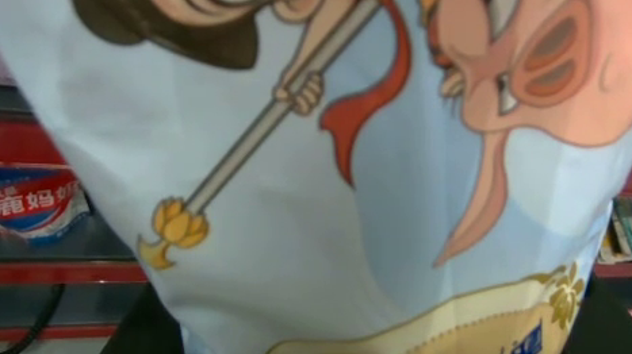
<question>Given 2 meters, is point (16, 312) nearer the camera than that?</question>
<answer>yes</answer>
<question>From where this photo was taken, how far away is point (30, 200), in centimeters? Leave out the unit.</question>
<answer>61.4</answer>
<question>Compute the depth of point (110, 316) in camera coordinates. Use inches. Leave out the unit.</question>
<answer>39.9</answer>
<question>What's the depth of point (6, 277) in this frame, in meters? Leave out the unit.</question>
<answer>0.678</answer>
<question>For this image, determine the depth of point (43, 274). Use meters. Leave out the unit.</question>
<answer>0.695</answer>
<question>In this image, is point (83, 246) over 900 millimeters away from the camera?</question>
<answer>no</answer>
